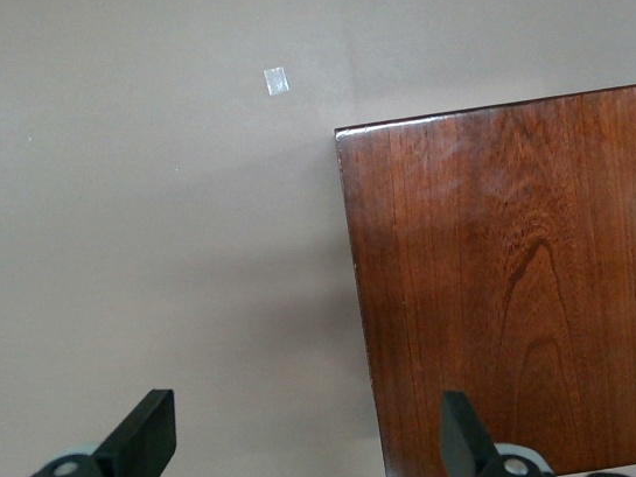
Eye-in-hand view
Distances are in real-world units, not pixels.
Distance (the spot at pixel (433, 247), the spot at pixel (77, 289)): 0.479 meters
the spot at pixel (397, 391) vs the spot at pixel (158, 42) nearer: the spot at pixel (397, 391)
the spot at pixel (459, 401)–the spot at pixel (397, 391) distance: 0.278 meters
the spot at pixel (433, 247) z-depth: 0.370 meters
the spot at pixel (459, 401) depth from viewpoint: 0.133 meters
